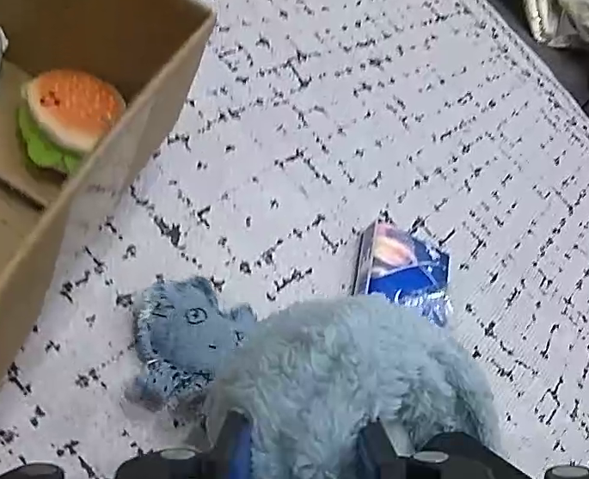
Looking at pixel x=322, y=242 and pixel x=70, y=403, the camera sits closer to pixel x=70, y=403.
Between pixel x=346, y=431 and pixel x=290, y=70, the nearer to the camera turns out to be pixel x=346, y=431.
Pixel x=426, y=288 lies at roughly 345 mm from the camera.
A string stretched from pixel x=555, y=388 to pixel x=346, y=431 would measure 293 mm.
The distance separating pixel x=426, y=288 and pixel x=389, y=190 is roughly 85 mm.
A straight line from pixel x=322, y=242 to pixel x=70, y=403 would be 168 mm long.
